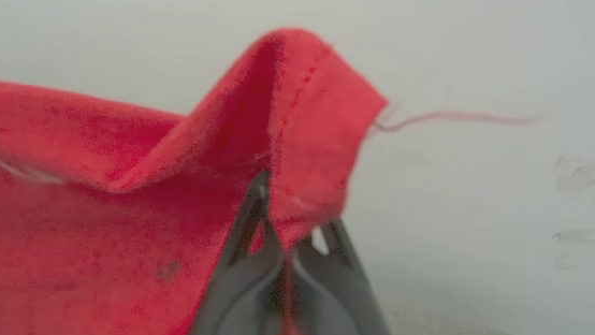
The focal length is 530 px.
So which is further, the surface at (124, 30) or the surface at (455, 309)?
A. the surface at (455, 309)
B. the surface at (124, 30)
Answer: A. the surface at (455, 309)
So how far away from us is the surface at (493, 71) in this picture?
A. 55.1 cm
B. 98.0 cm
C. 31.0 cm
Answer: A. 55.1 cm
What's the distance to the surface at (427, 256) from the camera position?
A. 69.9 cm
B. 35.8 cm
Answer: A. 69.9 cm
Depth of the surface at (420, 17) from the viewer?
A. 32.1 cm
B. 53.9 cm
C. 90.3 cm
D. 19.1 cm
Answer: B. 53.9 cm
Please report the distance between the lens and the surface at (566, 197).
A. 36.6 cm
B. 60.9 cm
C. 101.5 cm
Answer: B. 60.9 cm
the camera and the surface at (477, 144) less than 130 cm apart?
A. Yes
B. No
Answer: A. Yes
